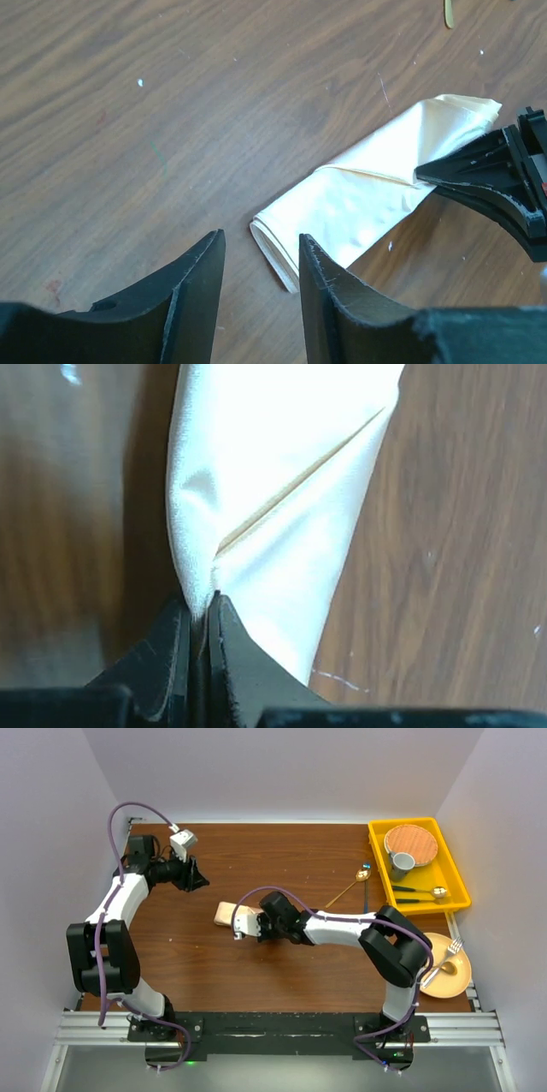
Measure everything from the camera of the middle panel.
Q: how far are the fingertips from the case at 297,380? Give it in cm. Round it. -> 8 cm.
